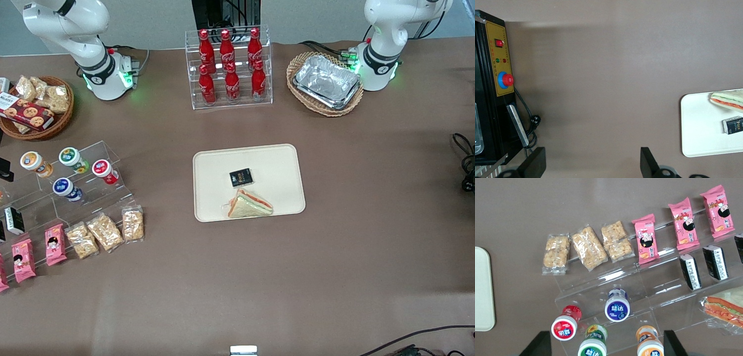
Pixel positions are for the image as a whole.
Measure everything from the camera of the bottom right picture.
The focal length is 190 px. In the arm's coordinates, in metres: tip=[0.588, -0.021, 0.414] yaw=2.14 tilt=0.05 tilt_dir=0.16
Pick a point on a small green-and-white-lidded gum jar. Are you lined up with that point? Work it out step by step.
Small green-and-white-lidded gum jar: pixel (592, 351)
Spot straight below the gripper: (621, 260)
Offset right in the image: about -0.053 m
Offset up in the image: about -0.143 m
Image right, in the arm's axes = (cos(yaw), sin(yaw)) = (cos(2.14), sin(2.14)) = (-0.539, 0.842)
Image up, in the arm's axes = (-sin(yaw), cos(yaw)) = (-0.842, -0.539)
Move = offset right * image right + offset up * image up = -0.053 * (-0.539, 0.842) + (-0.143) * (-0.842, -0.539) = (0.149, 0.032) m
Goal = tip + move = (0.588, -0.021) + (0.149, 0.032) = (0.737, 0.011) m
Length of the move = sqrt(0.149^2 + 0.032^2) = 0.152 m
Lined up (within 0.02 m)? 0.152 >= 0.02, so no
